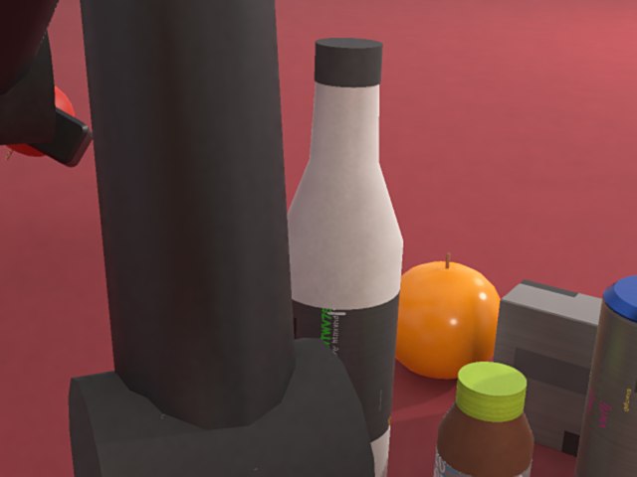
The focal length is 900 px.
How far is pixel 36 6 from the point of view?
426 mm

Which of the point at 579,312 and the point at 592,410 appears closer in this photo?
the point at 592,410

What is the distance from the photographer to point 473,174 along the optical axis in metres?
1.024

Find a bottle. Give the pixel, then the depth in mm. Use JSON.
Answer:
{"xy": [486, 425], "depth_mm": 389}

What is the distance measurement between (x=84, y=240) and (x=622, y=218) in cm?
52.2

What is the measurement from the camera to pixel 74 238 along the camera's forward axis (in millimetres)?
795

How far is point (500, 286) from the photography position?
72.7 centimetres

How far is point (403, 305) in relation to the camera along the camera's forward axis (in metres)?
0.557

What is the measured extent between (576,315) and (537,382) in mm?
46

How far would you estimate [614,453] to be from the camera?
39.6 cm

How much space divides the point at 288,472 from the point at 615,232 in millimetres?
647

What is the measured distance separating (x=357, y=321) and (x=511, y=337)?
0.430ft

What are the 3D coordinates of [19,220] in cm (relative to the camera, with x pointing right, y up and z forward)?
(-27.9, 1.7, 83.6)

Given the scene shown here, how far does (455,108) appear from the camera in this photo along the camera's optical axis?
4.414 feet

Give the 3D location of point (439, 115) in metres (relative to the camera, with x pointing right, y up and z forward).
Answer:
(0.175, 0.178, 1.298)

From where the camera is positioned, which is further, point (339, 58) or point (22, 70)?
point (22, 70)

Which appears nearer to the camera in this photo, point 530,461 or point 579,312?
point 530,461

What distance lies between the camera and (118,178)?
0.277 meters
